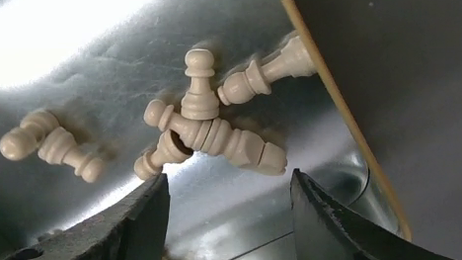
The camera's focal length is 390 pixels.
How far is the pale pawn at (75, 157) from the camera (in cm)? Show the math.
True size ~ 2.7 cm
Opposite edges: (45, 139), (100, 172)
Size in the image = sqrt((100 - 45)**2 + (172 - 139)**2) = 64 px
Depth = focal length * true size / size in the image = 390 * 2.7 / 64 = 16.5 cm
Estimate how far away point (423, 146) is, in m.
0.181
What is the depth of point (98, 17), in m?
0.160
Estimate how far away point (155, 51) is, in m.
0.165
